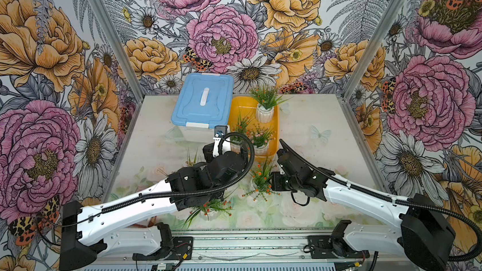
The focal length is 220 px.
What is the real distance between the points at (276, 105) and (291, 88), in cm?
22.2
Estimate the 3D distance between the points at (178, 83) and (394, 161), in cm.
111.5
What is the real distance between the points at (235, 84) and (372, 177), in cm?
79.6
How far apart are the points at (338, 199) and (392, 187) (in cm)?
55.8
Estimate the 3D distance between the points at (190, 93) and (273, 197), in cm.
57.8
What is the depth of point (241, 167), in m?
0.499
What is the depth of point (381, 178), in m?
0.977
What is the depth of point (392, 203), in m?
0.465
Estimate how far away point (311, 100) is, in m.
1.241
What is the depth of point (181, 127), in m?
0.926
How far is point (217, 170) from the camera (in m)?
0.477
